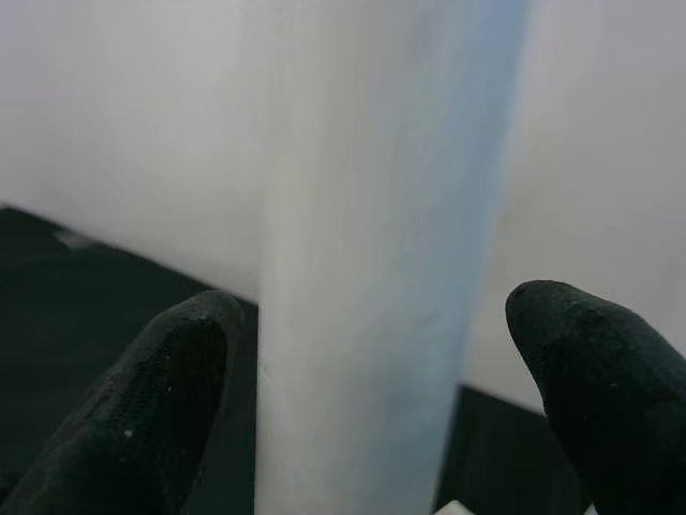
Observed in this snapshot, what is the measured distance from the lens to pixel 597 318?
76 millimetres

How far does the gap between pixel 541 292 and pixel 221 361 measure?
6.8cm

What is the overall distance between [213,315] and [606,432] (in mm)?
71

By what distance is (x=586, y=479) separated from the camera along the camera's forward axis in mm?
71

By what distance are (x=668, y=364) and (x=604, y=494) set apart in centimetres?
2.2

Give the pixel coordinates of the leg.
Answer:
[376, 258]

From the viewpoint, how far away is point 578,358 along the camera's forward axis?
73 millimetres

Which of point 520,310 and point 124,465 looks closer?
point 124,465

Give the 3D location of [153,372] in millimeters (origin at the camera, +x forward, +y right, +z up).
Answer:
(67, -30, -18)

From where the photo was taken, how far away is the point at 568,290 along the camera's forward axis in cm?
9.0

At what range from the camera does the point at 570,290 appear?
90mm

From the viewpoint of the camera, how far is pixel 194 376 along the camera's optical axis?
7.3 centimetres

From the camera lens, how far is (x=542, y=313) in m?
0.086

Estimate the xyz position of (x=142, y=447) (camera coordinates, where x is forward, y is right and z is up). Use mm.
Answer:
(59, -28, -26)

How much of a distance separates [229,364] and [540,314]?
2.53 inches

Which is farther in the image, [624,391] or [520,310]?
[520,310]

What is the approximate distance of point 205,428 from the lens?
76 millimetres
